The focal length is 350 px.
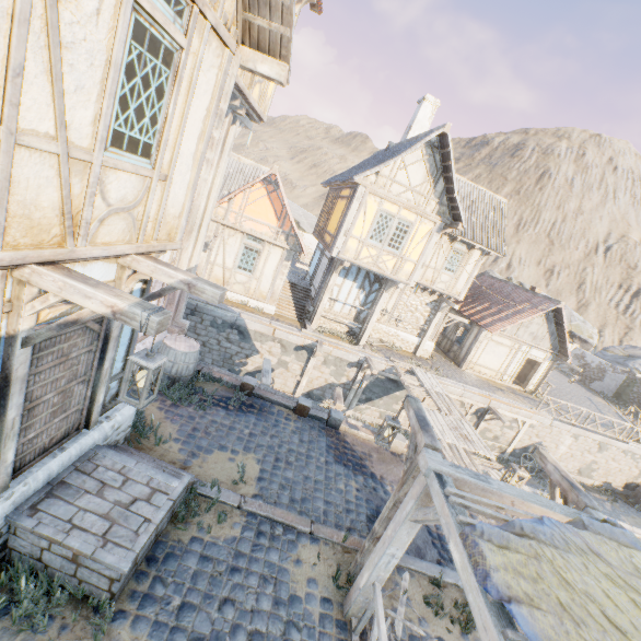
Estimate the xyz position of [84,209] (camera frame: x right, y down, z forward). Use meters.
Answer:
(-2.37, -1.11, 3.52)

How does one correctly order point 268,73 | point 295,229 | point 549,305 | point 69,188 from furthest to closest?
point 549,305
point 295,229
point 268,73
point 69,188

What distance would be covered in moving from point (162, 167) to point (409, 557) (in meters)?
7.97

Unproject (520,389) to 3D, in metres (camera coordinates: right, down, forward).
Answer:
(13.17, 4.61, 23.14)

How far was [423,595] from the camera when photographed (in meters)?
6.17

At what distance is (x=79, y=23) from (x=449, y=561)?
31.8 ft

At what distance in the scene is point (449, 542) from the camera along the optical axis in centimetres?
369

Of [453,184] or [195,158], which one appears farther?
[453,184]

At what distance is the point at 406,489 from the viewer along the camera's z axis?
5.36 metres

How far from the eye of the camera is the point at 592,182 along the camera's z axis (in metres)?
77.1

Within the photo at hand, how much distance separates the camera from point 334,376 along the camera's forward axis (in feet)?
56.1

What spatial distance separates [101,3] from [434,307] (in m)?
19.7

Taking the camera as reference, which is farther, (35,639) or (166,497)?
(166,497)

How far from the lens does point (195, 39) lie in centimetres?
412

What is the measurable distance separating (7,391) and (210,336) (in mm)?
12093

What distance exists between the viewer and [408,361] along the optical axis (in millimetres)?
18531

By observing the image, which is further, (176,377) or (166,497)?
(176,377)

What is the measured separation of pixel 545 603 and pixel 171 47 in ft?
21.4

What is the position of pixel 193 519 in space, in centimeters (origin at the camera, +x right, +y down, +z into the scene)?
(-217, 337, 587)

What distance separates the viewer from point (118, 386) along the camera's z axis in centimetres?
608

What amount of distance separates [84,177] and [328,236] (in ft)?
45.8

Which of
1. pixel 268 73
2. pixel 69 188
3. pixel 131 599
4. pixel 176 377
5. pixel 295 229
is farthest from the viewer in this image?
pixel 295 229

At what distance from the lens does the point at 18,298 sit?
132 inches
